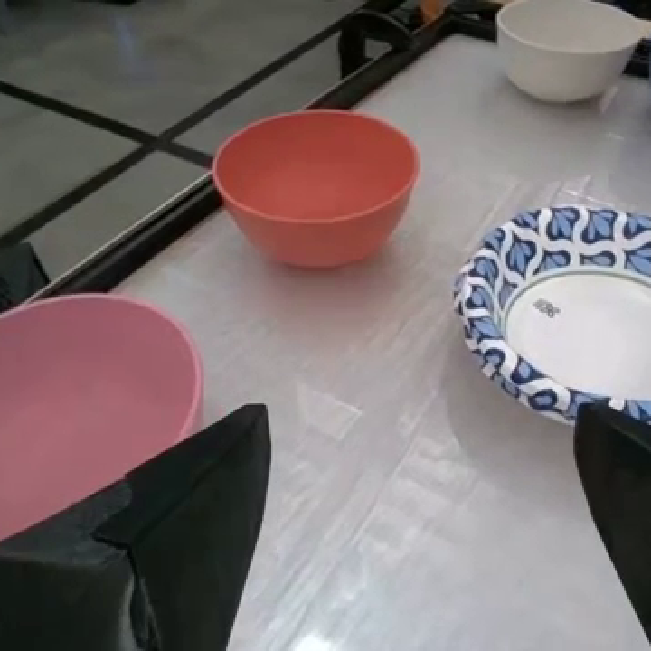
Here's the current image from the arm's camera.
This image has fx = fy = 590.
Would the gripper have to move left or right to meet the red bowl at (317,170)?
left

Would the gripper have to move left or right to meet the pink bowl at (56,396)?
left

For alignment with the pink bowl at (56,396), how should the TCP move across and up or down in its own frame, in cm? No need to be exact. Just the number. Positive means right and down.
(-19, 10)

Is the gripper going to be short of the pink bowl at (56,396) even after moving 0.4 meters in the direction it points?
No

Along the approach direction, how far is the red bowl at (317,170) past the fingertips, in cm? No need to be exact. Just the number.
41

